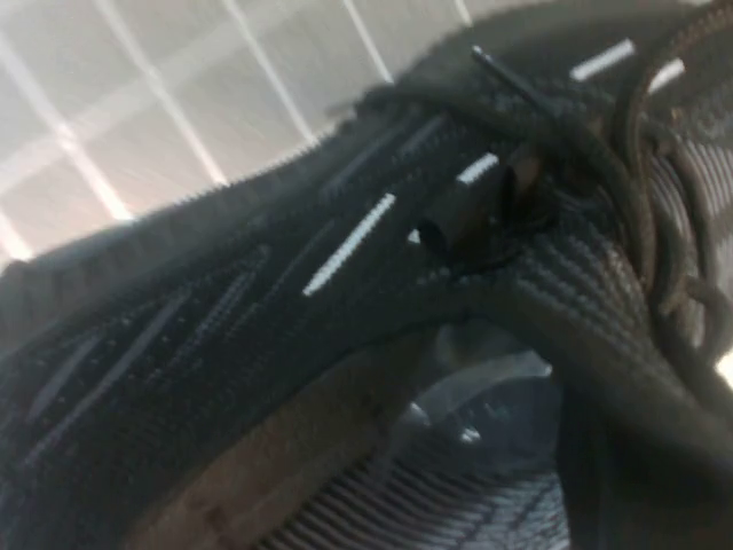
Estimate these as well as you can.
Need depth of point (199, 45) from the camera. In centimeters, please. Maybe 26.1 centimeters.
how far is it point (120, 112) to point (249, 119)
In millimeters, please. Somewhere around 47 millimeters.
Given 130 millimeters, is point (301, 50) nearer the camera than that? no
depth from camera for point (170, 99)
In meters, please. Maybe 0.263 meters.
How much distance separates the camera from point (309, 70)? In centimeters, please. I'd say 27.1 centimeters.
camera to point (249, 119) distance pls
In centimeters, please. Looks like 27.0 centimeters.
